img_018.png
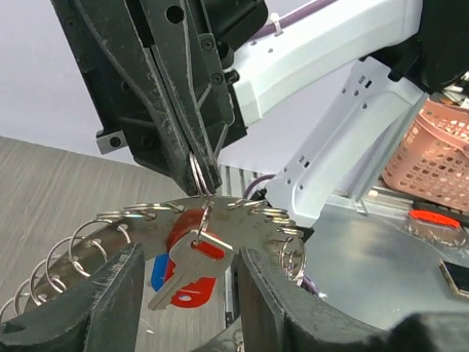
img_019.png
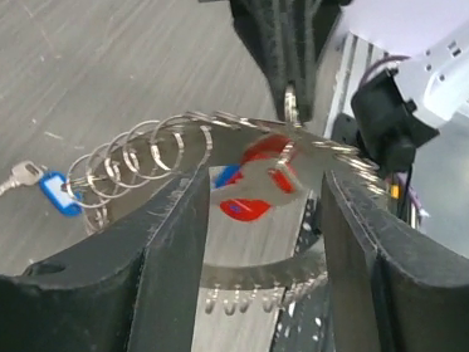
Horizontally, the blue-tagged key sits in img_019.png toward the left.
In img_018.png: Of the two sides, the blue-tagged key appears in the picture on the left.
